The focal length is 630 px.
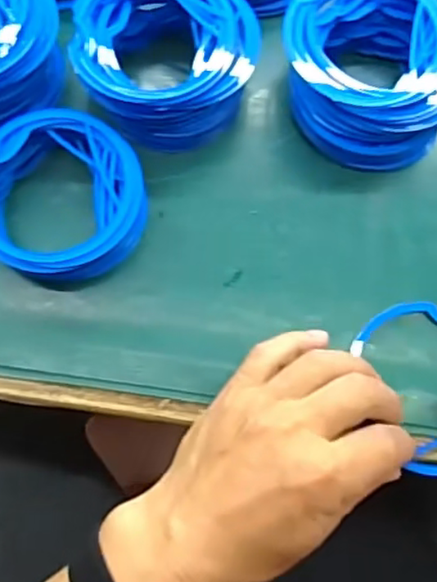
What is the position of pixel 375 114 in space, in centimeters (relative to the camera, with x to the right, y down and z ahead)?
(9.2, -10.5, 36.8)

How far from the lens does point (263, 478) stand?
0.995 feet

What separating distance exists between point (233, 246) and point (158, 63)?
149 millimetres

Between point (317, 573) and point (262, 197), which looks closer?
point (262, 197)

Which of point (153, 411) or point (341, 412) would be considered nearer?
point (341, 412)

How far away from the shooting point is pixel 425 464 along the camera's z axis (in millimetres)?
360

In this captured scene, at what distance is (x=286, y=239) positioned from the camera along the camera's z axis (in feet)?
1.27

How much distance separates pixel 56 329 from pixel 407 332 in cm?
20.8

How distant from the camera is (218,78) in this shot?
0.37m

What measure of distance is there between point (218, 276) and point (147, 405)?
8.6cm

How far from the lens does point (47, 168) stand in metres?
0.39

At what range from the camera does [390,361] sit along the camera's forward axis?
1.242 ft

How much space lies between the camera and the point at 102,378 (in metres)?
0.36

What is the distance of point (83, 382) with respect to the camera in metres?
0.36

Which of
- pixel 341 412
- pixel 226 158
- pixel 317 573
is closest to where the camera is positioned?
pixel 341 412

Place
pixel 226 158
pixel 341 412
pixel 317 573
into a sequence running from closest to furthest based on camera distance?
1. pixel 341 412
2. pixel 226 158
3. pixel 317 573

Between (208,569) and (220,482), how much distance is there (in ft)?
0.13

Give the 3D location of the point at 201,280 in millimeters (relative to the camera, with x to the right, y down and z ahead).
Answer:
(-10, -7, 381)

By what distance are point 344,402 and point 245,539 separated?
0.258 feet

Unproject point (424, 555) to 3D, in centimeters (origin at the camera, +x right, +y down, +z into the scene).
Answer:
(15.8, 20.3, 51.7)

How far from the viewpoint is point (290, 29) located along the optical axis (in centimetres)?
36.5

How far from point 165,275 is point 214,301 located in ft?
0.11
